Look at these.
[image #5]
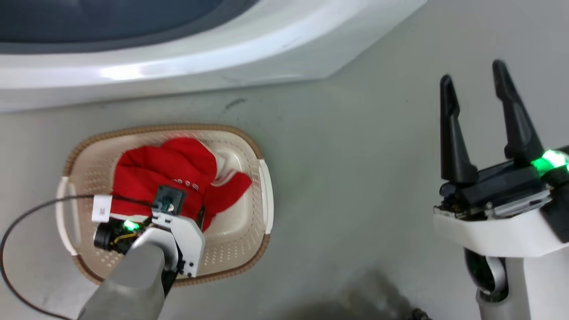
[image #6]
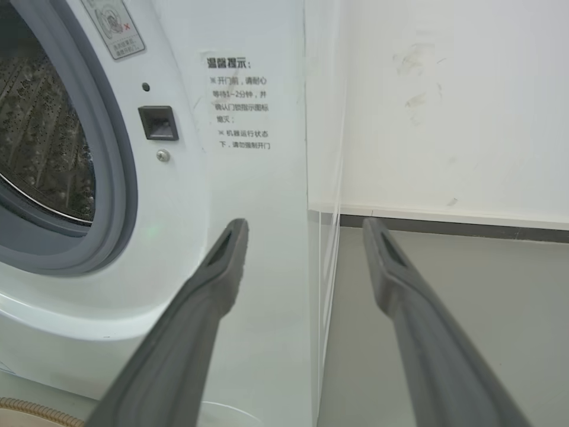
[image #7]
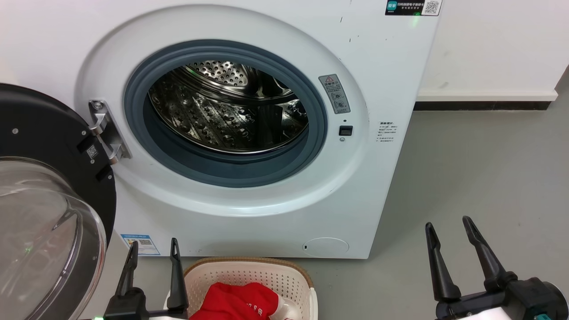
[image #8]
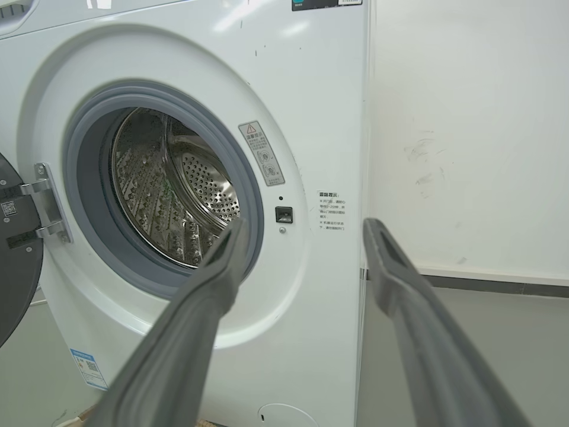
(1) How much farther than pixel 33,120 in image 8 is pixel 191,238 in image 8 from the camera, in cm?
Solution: Looks like 33.8 cm.
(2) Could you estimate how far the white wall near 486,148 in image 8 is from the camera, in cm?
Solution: It's 78.5 cm away.
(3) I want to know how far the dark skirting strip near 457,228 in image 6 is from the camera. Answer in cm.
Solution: Looks like 79.4 cm.
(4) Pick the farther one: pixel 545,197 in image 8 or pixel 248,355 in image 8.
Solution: Pixel 545,197 in image 8 lies farther out.
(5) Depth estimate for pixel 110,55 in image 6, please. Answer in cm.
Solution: I'd estimate 17.6 cm.
